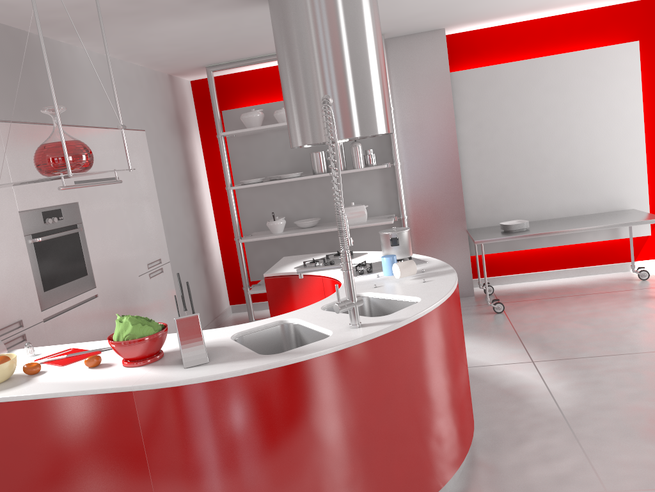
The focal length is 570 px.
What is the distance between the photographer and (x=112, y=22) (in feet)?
11.8

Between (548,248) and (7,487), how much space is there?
17.0 feet

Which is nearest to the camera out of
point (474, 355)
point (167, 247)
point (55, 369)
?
point (55, 369)

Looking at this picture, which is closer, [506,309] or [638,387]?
[638,387]

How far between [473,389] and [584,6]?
12.6ft

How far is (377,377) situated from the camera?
7.11 feet

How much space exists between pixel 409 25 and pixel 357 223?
1816 millimetres

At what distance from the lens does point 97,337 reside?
3.86 metres

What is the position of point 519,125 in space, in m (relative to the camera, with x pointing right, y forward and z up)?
(1.84, 5.43, 1.15)

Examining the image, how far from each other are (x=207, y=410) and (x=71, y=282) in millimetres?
2120

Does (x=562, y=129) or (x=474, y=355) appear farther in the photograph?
(x=562, y=129)

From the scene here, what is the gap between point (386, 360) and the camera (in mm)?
2193

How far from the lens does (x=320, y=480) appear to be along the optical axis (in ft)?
6.85

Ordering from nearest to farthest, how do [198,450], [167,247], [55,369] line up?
[198,450] → [55,369] → [167,247]

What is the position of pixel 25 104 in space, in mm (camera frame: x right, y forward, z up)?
(-1823, 3422, 855)

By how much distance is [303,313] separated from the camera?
2.58 m

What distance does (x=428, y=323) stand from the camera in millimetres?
2375

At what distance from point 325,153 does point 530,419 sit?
3087mm

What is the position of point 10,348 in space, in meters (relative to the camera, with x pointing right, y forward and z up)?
(-1.71, 3.06, -0.55)

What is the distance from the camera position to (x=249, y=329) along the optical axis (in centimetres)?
246

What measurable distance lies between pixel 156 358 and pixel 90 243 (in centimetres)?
203

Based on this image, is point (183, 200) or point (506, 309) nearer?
point (506, 309)

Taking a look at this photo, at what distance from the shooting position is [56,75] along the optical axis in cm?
377
